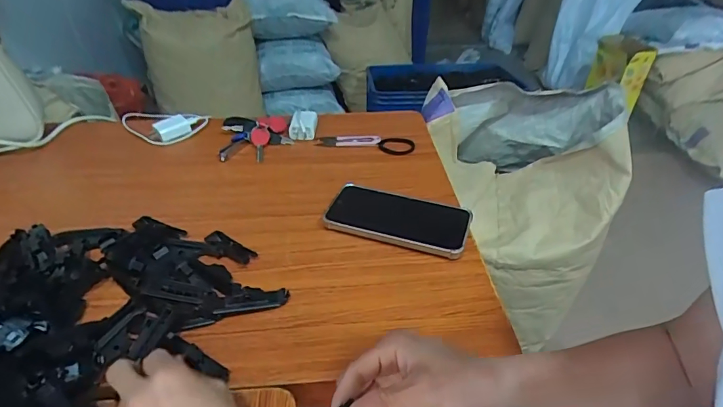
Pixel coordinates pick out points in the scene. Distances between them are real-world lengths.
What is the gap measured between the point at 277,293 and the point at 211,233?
0.14 meters

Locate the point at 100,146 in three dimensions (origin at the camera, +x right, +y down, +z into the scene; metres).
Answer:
(-0.404, -0.089, 0.665)

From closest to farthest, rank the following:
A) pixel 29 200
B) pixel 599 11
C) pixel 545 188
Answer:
pixel 29 200 < pixel 545 188 < pixel 599 11

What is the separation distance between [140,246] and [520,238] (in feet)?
1.85

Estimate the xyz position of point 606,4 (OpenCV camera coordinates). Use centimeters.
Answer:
(105.5, -85.5, 185.2)

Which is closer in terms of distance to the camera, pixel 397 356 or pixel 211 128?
pixel 397 356

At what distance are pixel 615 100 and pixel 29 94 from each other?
0.93 meters

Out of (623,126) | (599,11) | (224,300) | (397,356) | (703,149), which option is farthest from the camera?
(599,11)

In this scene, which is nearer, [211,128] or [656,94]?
[211,128]

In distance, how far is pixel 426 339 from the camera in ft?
1.04

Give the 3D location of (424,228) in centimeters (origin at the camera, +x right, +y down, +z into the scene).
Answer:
(7.5, 3.0, 51.2)

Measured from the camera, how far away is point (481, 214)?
0.76m

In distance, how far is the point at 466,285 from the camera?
44.8 cm

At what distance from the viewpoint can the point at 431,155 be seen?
63.9cm

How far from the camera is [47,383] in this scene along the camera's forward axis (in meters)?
0.31

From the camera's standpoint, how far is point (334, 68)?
1958 mm

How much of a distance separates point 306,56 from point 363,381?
187.7 cm

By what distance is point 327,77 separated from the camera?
6.566 ft

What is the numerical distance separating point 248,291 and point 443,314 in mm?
189

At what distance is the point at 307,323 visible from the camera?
1.354 ft

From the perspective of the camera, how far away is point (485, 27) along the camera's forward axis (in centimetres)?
264.3

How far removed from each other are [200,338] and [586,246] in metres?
0.60

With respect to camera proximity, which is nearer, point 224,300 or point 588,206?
point 224,300
